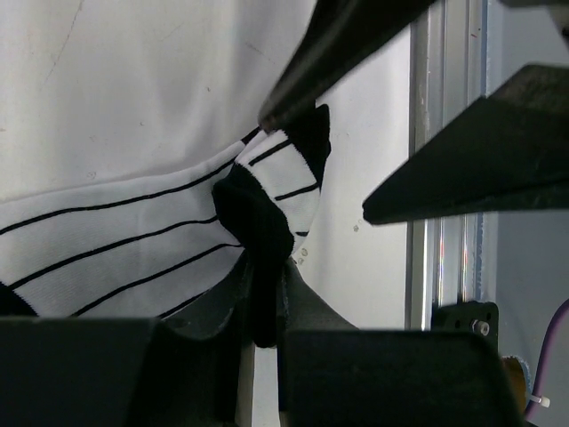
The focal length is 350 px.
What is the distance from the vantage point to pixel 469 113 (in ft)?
0.402

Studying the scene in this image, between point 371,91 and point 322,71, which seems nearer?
point 322,71

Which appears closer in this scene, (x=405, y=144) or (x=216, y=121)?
(x=216, y=121)

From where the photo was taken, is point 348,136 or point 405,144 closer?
point 348,136

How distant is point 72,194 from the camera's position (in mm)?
133

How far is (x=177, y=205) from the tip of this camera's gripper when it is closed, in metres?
0.047

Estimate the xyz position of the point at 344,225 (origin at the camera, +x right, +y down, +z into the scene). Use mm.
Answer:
(36, 6, 203)

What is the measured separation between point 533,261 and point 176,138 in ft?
1.090

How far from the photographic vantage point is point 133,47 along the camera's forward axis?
0.467 ft

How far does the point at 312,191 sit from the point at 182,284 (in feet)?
0.235

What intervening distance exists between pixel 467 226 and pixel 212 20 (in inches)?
8.78

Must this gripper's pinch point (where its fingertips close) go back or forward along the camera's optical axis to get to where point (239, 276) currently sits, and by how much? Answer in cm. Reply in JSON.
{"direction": "back", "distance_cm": 4.0}

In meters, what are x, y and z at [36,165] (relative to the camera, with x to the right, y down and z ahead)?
(-0.091, -0.019, 0.126)

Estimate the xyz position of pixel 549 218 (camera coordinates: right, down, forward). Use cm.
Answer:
(25.8, 0.2, 33.2)

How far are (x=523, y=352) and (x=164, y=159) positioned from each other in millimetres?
352

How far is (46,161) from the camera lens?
0.128 meters

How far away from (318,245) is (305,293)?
9.9 centimetres

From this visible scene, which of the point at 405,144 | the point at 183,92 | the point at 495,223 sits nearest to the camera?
the point at 183,92

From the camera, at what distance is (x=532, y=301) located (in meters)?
0.320

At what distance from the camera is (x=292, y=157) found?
5.19 inches

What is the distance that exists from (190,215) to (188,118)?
0.043 m

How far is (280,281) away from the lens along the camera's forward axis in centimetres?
10.5

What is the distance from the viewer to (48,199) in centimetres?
12.9

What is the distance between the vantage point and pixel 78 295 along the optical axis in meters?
0.134

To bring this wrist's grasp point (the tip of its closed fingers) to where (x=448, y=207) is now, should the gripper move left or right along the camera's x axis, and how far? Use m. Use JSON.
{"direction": "right", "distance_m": 0.058}

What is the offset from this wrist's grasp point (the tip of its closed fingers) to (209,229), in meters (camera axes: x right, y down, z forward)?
(-0.028, -0.011, 0.011)

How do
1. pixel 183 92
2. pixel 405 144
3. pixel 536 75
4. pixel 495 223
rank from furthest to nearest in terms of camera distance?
1. pixel 495 223
2. pixel 405 144
3. pixel 183 92
4. pixel 536 75
